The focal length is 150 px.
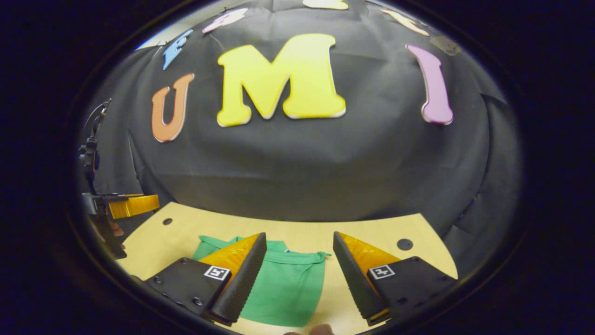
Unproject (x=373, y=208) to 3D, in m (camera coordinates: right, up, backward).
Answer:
(0.235, -0.130, -0.414)

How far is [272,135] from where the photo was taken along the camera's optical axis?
0.357 meters

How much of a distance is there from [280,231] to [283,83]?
458 mm

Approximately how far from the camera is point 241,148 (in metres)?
0.379

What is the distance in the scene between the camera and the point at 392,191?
14.90 inches

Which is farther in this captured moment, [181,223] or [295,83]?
[181,223]

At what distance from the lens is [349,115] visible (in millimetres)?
312

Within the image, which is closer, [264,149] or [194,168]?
[264,149]

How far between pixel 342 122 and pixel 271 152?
7.68 inches

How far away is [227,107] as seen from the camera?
34.4 cm

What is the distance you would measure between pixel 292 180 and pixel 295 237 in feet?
0.607

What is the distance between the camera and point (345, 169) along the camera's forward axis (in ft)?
1.199

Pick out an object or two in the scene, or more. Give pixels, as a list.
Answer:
- shirt (283, 288)

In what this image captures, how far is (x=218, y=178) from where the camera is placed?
16.78 inches

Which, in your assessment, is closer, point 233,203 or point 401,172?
point 401,172

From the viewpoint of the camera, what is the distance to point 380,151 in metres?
0.330

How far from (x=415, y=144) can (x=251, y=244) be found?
43.2 centimetres

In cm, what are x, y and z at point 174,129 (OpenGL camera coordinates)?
(-44.4, 17.1, -38.0)
